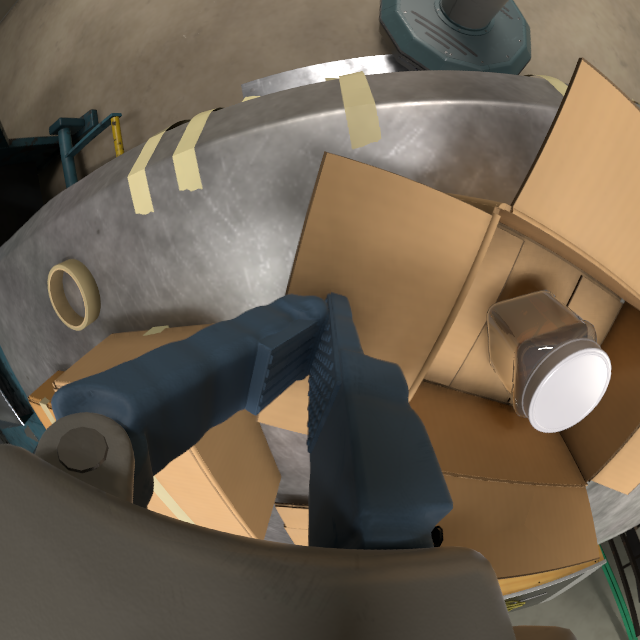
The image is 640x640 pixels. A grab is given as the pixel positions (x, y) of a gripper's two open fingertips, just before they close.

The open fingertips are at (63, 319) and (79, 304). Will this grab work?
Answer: Yes

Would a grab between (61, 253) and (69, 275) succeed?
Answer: Yes

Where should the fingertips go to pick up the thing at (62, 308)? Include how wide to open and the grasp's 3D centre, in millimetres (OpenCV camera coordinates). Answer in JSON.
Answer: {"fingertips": [[83, 308], [90, 333]], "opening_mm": 37, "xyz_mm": [-306, 1, 314]}

